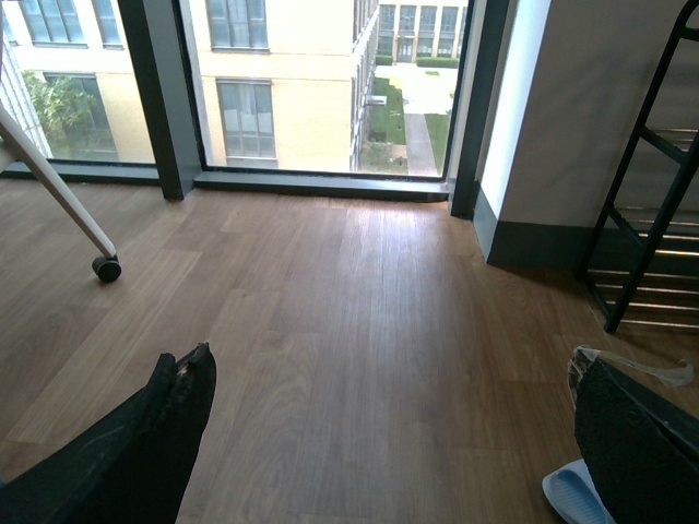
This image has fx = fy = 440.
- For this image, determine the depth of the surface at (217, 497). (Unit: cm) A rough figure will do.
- The surface at (217, 497) sits about 57 centimeters away.
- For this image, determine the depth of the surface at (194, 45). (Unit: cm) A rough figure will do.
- The surface at (194, 45) sits about 131 centimeters away.
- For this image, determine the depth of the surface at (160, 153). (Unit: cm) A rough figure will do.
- The surface at (160, 153) sits about 130 centimeters away.
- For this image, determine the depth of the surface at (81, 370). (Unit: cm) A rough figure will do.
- The surface at (81, 370) sits about 75 centimeters away.
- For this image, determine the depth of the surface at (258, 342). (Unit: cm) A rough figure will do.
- The surface at (258, 342) sits about 81 centimeters away.
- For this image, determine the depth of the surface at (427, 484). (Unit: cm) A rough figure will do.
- The surface at (427, 484) sits about 59 centimeters away.
